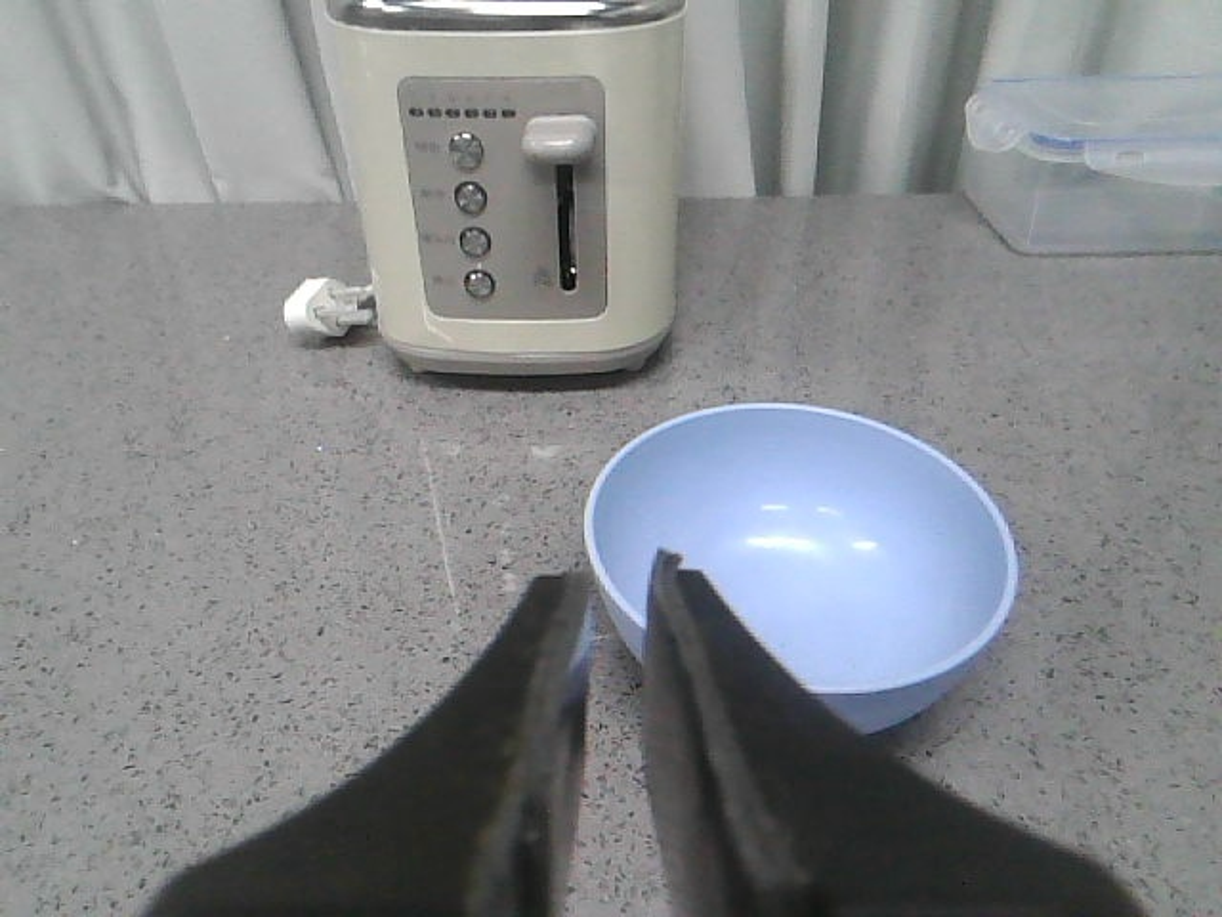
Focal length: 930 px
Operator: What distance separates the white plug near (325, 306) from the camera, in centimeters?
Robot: Depth: 49.2 centimeters.
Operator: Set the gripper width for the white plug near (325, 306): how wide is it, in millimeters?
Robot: Approximately 37 millimeters.
